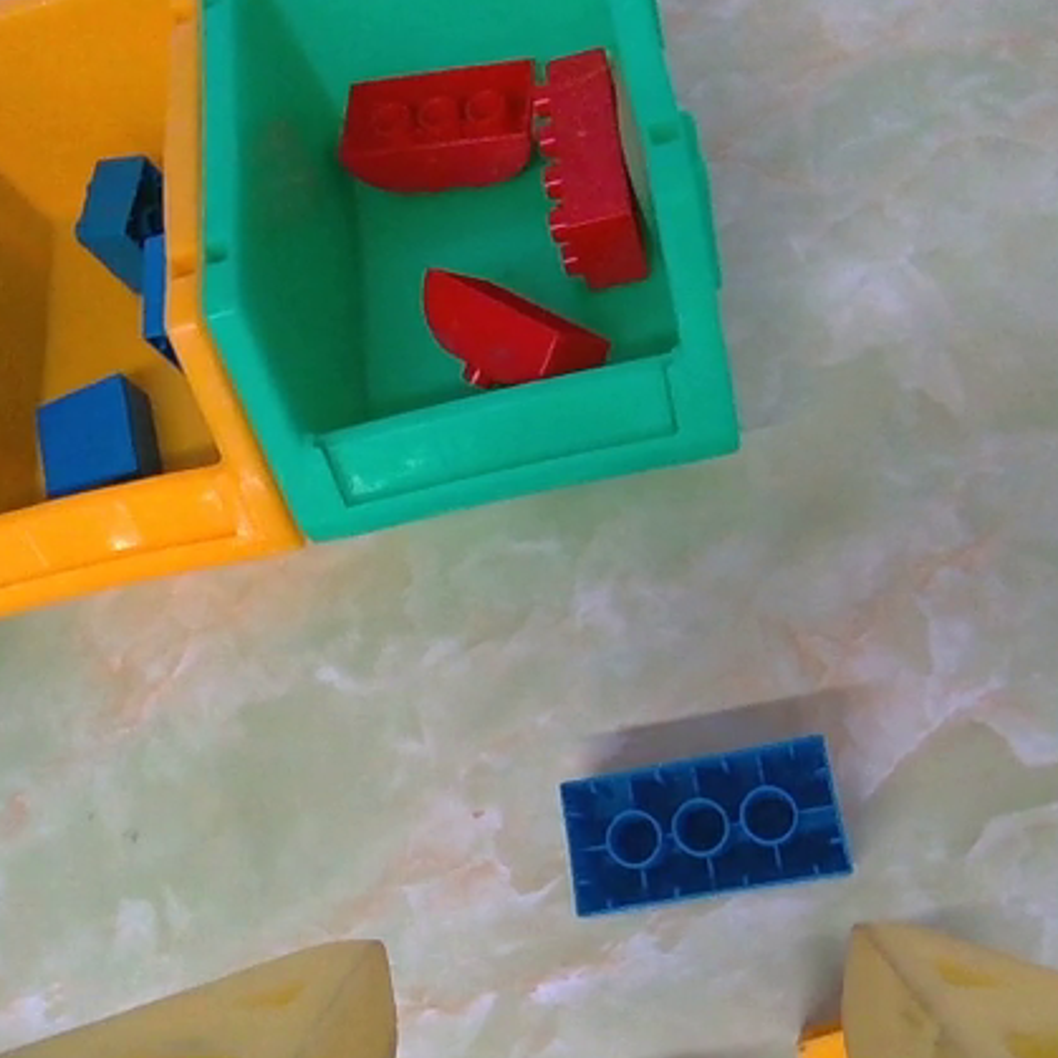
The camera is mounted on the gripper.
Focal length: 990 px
Input: In the image, should the blue lego @ x=718, y=824 move up or down to reach the blue brick @ x=122, y=213?
A. up
B. down
Output: A.
Input: To get to the blue brick @ x=122, y=213 in this view, which way must the green container @ x=319, y=289 slide, left or right?
A. left
B. right
Output: A.
Input: Does the blue lego @ x=718, y=824 need to be pushed right or left to be horizontally centred in the photo?
A. right
B. left
Output: B.
Input: Is the blue lego @ x=718, y=824 thinner than 0.6 in across?
A. Yes
B. No
Output: B.
Input: Up or down: where is the blue lego @ x=718, y=824 in the image relative to the green container @ x=319, y=289?
A. down
B. up
Output: A.
